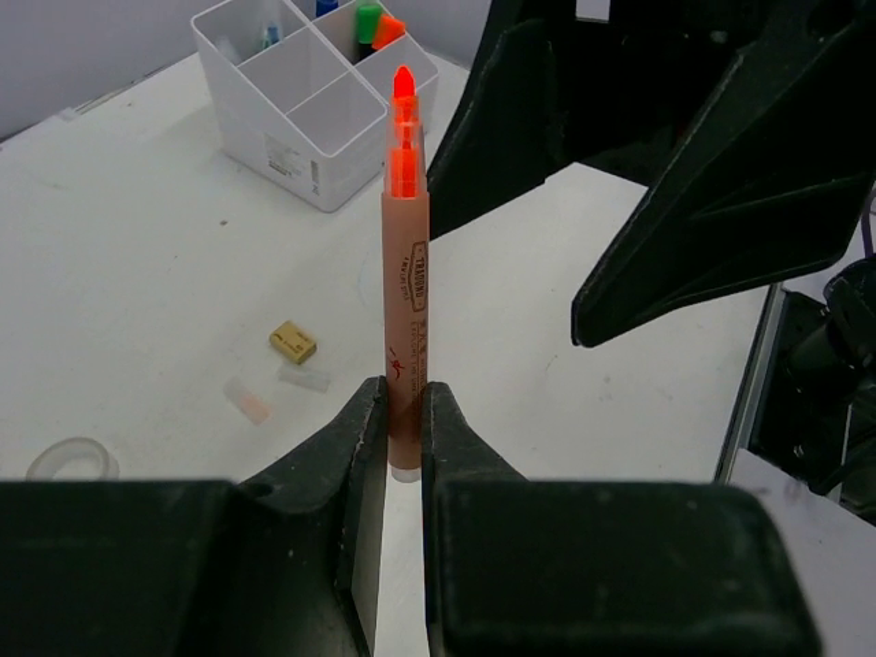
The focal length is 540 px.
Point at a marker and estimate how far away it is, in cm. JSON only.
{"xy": [405, 197], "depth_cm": 11.7}
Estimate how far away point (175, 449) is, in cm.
38.4
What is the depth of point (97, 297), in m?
0.443
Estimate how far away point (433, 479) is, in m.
0.080
